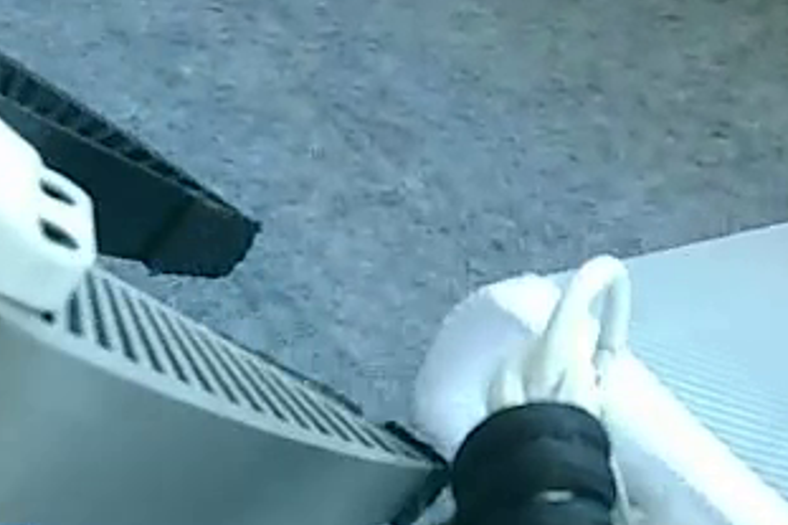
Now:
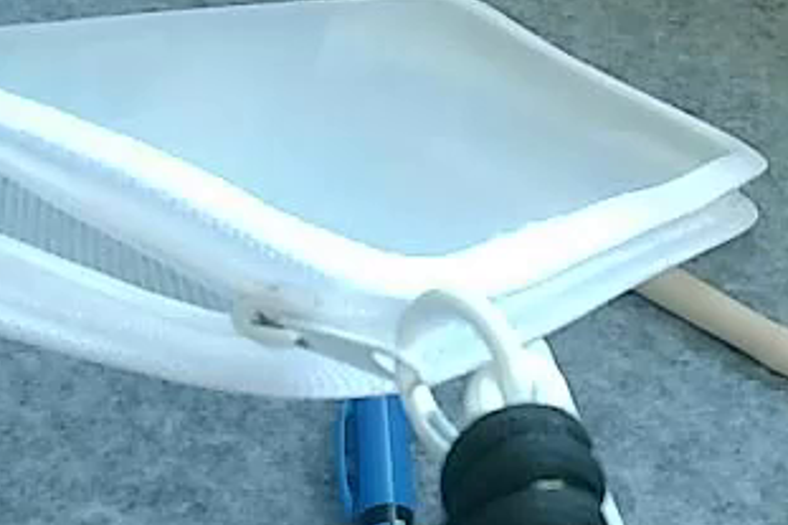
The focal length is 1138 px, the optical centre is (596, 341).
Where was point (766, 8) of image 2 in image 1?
out of view
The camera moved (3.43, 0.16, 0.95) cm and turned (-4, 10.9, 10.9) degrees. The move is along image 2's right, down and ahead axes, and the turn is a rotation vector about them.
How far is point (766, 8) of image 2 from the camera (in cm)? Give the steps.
In image 1: out of view, so can't triangulate
Depth ~ 41.2 cm
